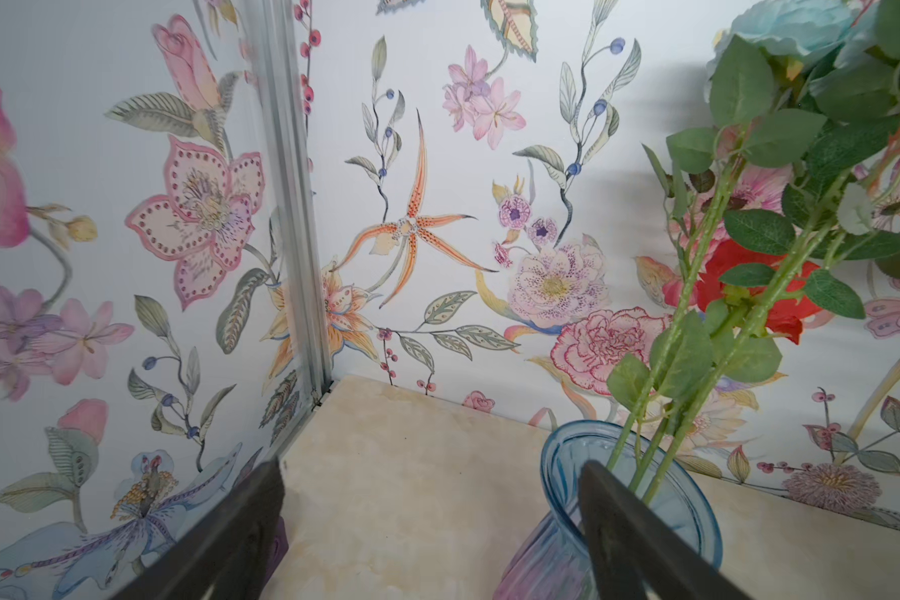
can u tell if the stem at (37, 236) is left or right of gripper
left
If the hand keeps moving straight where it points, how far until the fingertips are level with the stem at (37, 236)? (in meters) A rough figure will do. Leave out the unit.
0.18
